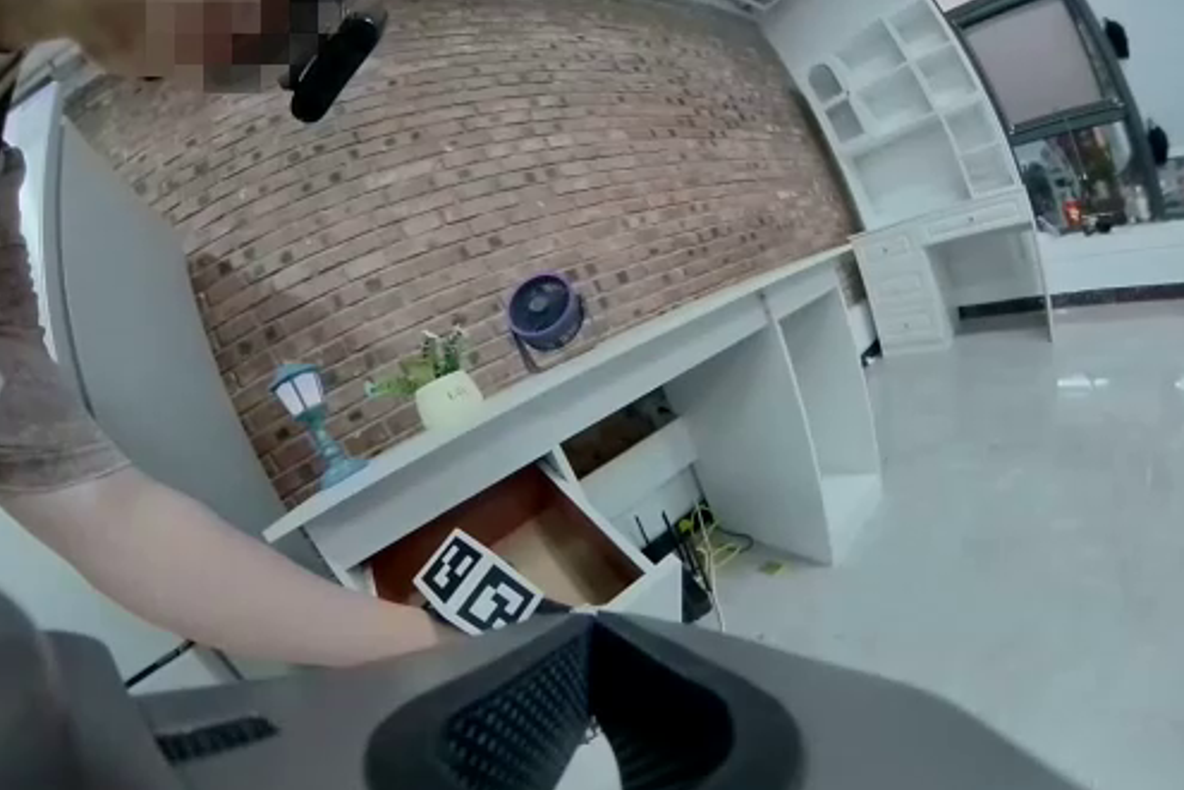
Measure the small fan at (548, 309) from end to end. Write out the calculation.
Physical size ~ 15.3 cm
Opposite edges: (515, 340), (572, 288)
Apparent size = sqrt((572 - 515)**2 + (340 - 288)**2) = 77 px
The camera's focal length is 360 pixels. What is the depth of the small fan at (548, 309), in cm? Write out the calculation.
Depth = focal length * physical size / apparent size = 360 * 15.3 / 77 = 71.5 cm
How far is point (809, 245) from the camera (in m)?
1.656
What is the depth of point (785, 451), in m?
0.793
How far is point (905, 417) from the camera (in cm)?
121.9
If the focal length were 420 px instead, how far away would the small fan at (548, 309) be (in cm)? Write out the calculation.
Depth = focal length * physical size / apparent size = 420 * 15.3 / 77 = 83.5 cm
